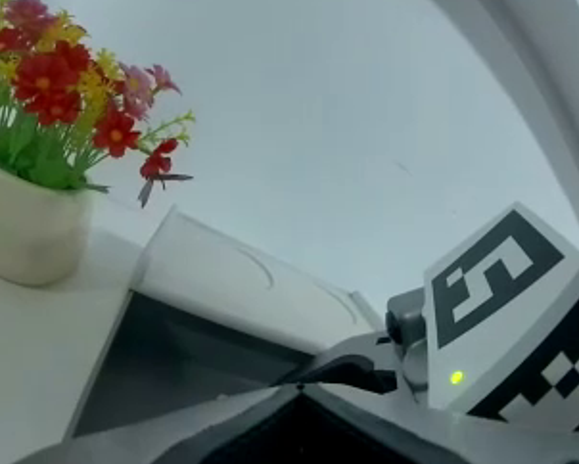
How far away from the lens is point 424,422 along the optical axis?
2.81 inches

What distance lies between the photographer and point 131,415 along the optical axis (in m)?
0.14

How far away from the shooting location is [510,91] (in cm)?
51.3

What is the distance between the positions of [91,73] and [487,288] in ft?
0.74

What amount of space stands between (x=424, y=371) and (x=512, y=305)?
5.0 centimetres

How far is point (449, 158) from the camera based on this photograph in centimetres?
52.5

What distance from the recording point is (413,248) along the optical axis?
57.0 cm

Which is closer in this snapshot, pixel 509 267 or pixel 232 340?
pixel 509 267

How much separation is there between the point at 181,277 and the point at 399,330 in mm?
134

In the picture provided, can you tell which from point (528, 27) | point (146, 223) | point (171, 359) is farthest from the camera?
point (528, 27)

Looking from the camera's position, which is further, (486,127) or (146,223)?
(486,127)

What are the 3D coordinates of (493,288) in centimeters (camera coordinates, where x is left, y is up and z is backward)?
(-6.9, -1.9, -8.5)

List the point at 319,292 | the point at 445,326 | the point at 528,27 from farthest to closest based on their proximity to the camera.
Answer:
the point at 528,27, the point at 319,292, the point at 445,326

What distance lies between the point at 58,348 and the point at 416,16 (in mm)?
638

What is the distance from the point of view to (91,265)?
24.5cm

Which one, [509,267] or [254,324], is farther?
[254,324]

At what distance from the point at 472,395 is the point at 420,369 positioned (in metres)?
0.04

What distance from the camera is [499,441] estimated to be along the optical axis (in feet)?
0.18

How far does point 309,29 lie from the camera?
0.39 m

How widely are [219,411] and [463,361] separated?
76mm

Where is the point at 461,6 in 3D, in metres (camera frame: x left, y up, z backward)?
(-0.321, 0.431, -0.425)

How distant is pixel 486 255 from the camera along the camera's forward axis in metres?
0.10

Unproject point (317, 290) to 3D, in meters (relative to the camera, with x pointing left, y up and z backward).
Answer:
(-0.030, -0.064, -0.312)
